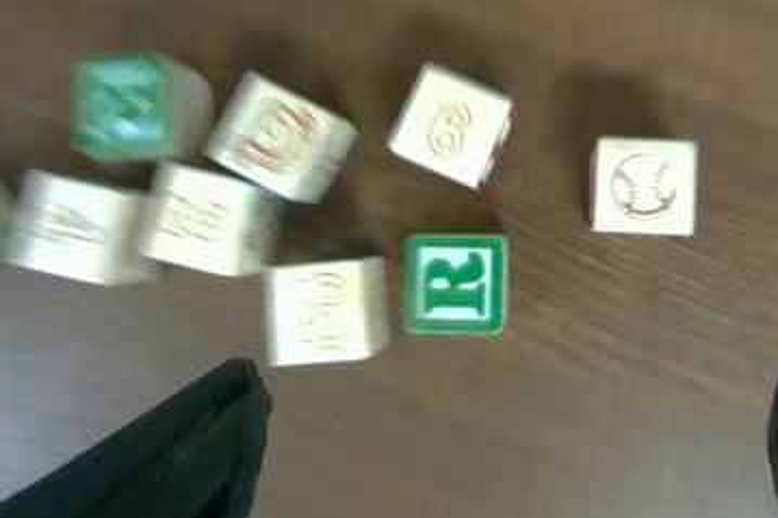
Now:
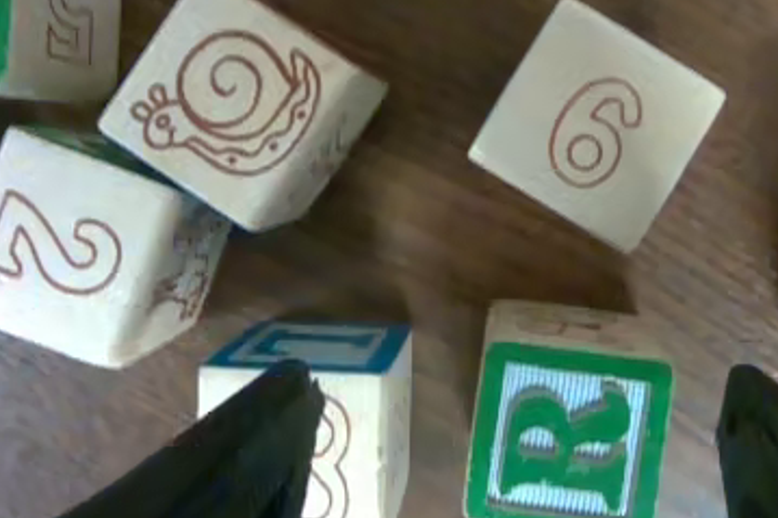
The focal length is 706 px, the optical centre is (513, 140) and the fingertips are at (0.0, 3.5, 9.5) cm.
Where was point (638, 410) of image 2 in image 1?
[488, 264]
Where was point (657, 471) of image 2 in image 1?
[501, 293]
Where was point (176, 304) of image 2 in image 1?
[262, 243]
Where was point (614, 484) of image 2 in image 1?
[480, 302]
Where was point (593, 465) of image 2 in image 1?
[468, 293]
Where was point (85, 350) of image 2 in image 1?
[220, 268]
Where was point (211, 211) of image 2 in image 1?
[271, 193]
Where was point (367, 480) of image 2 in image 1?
[356, 314]
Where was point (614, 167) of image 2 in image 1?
[461, 145]
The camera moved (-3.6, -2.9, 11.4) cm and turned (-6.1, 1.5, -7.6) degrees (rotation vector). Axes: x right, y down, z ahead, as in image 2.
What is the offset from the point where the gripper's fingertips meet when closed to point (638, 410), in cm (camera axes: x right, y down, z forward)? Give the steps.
In image 1: (488, 264)
Lens distortion: small
With the camera's turn undone = (488, 264) rotated by (6.1, -1.5, 7.6) degrees = (459, 182)
Disparity in y = 182 - 410 = -228 px
Pixels from centre = 182 - 140 = 42 px
Depth = (focal length × move down - pixels from centre × move ahead) / disparity = (706 × (-2.9) - 42 × 11.4) / (-228) = (-2047.4 - 478.8) / (-228) = -2526.2 / (-228) = 11.1 cm
Right of the camera = (x - centre x) × depth / focal length = (638 - 513) × 11.1 / 706 = 2.0 cm
Down from the camera = (y - centre y) × depth / focal length = (410 - 140) × 11.1 / 706 = 4.2 cm
From the fingertips = (right, down, depth) - fingertips = (2.0, 4.2, 11.1) - (0.0, 3.5, 9.5) = (2.0, 0.7, 1.6) cm
Between the fingers? maybe
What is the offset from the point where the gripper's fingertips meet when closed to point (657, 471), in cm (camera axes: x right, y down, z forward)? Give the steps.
In image 1: (501, 293)
Lens distortion: small
With the camera's turn undone = (501, 293) rotated by (6.1, -1.5, 7.6) degrees = (468, 212)
Disparity in y = 212 - 471 = -259 px
Pixels from centre = 212 - 140 = 72 px
Depth = (focal length × move down - pixels from centre × move ahead) / disparity = (706 × (-2.9) - 72 × 11.4) / (-259) = (-2047.4 - 820.8) / (-259) = -2868.2 / (-259) = 11.1 cm
Right of the camera = (x - centre x) × depth / focal length = (657 - 513) × 11.1 / 706 = 2.3 cm
Down from the camera = (y - centre y) × depth / focal length = (471 - 140) × 11.1 / 706 = 5.2 cm
From the fingertips = (right, down, depth) - fingertips = (2.3, 5.2, 11.1) - (0.0, 3.5, 9.5) = (2.3, 1.7, 1.6) cm
Between the fingers? no
